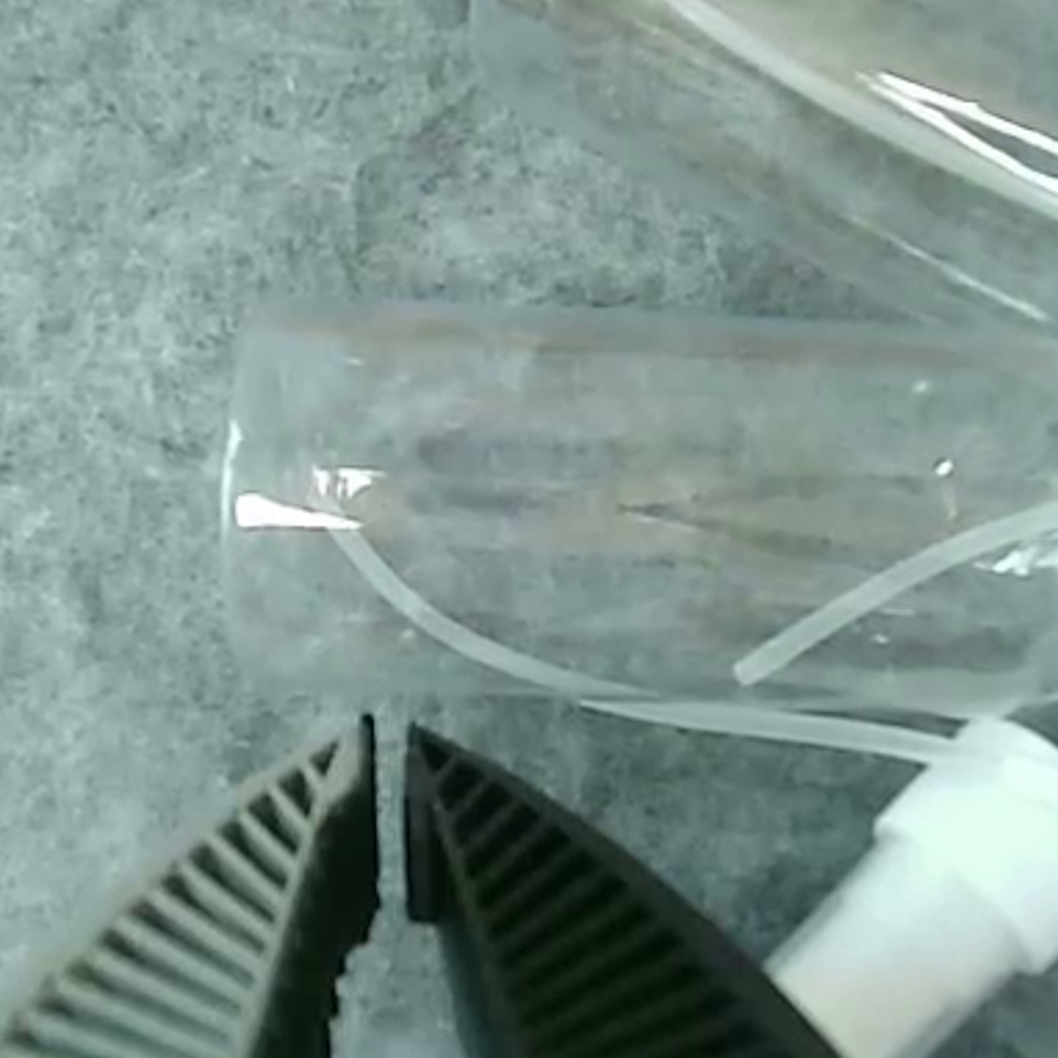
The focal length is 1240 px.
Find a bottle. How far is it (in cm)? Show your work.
Position in the image: (483, 499)
Edge pixels: (766, 700), (781, 323)
Apparent size = √((781 - 766)² + (700 - 323)²) = 377 px
Actual size ≈ 4.8 cm
Distance = focal length · actual size / apparent size = 1240 · 4.8 / 377 = 15.8 cm
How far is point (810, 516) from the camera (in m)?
0.154
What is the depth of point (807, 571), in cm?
15.4
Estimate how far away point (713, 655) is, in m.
0.157
